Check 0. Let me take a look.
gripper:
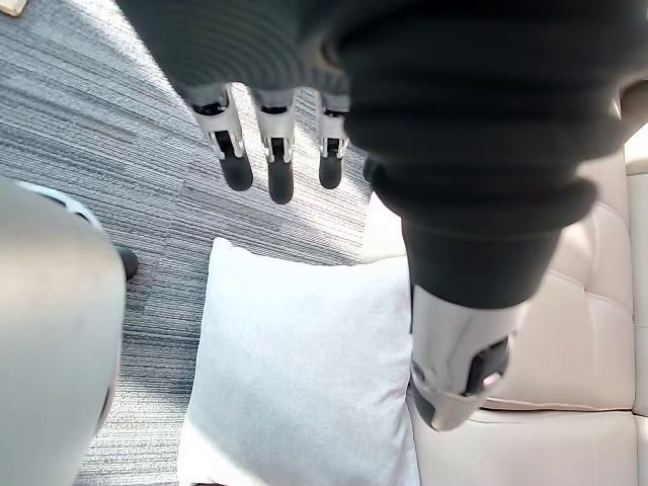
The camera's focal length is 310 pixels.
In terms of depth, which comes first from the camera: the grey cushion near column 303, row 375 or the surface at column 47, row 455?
the surface at column 47, row 455
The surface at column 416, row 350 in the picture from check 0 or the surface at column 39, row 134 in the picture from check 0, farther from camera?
the surface at column 39, row 134 in the picture from check 0
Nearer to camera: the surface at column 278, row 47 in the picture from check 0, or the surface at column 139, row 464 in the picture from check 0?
the surface at column 278, row 47 in the picture from check 0
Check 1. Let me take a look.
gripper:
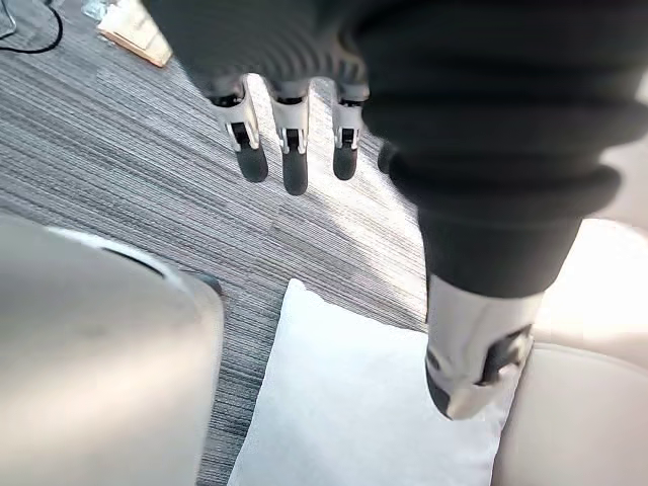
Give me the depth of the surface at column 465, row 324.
6.9 cm
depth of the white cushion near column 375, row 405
38.7 cm
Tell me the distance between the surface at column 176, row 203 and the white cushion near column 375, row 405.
42.9 cm
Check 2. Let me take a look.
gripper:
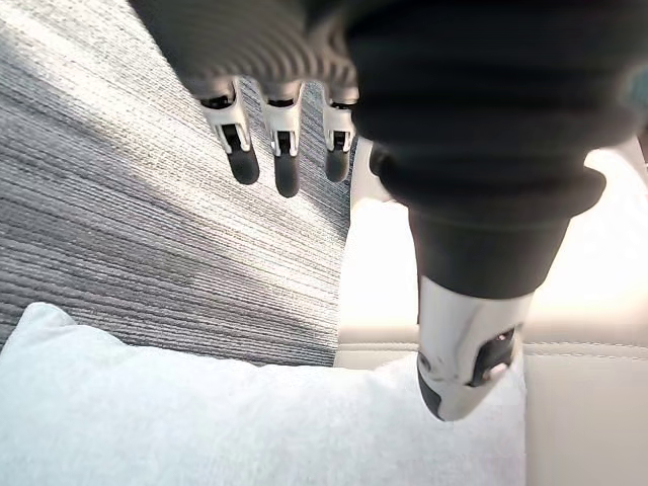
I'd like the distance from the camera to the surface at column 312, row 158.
49.2 cm
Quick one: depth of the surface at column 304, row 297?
41.9 cm
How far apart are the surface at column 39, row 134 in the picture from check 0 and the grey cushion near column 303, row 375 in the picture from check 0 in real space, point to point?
52.6 cm
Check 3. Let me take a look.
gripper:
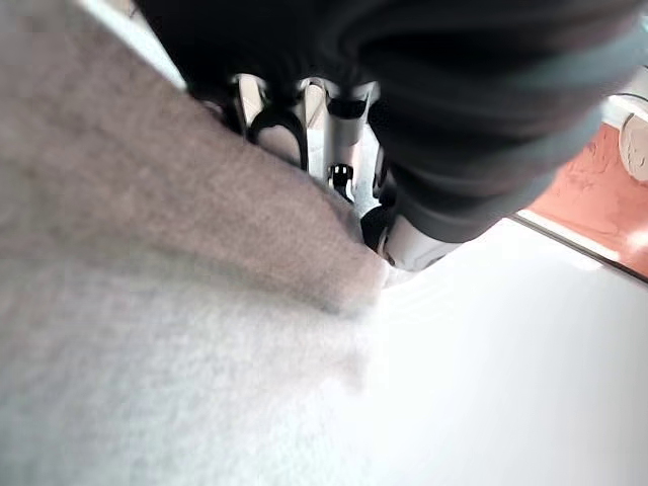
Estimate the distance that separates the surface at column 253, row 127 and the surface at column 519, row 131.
7.7 cm
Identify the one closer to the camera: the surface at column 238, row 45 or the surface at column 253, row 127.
the surface at column 238, row 45
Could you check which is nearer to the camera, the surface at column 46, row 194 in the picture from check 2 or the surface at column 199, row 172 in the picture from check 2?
the surface at column 46, row 194 in the picture from check 2
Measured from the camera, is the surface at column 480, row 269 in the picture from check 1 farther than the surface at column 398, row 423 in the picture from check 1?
no
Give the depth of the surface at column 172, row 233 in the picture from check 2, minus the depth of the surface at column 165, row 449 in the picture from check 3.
21.0 cm
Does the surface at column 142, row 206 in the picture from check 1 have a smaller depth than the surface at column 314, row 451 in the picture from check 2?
no
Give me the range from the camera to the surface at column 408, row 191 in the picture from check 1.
6.1 cm
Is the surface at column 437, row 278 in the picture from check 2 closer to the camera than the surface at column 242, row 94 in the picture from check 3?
yes
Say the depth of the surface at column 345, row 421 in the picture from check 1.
39.0 cm
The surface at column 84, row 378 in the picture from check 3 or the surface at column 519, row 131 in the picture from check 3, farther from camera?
the surface at column 84, row 378 in the picture from check 3
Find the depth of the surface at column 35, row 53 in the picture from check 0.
46.3 cm
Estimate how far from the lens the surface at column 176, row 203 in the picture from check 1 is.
50.3 cm
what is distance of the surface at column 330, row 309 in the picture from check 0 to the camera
43.1 cm
